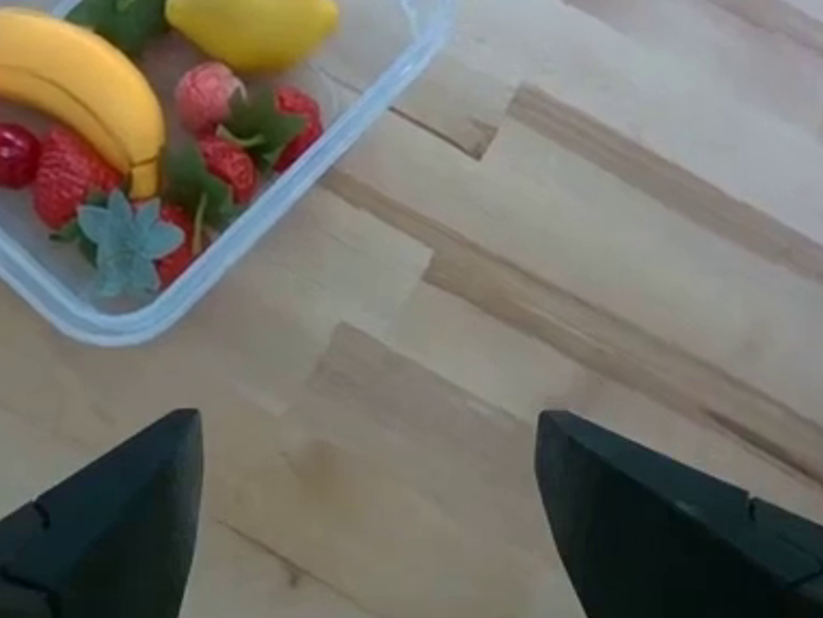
Q: Which has fewer pixel columns between it and the image's right edge: the banana or the lemon?
A: the lemon
Q: Sweeping the lemon farther from the banana: fingers go on which side of the lemon, right or left, in the camera view?
A: left
